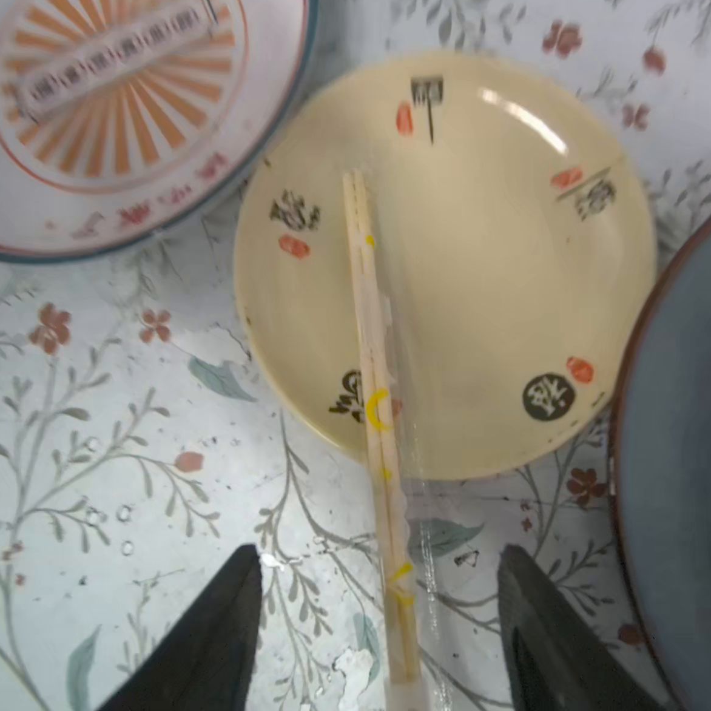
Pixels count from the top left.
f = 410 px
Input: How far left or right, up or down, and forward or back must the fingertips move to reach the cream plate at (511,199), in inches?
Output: right 2.1 inches, up 2.4 inches, forward 4.3 inches
